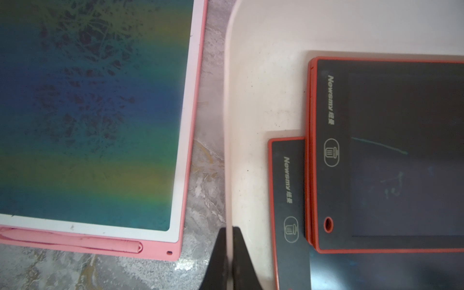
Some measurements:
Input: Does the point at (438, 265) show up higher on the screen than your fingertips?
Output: Nope.
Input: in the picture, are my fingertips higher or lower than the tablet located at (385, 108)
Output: Lower.
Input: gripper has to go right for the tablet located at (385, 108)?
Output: Yep.
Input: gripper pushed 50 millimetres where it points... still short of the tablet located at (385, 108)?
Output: Yep.
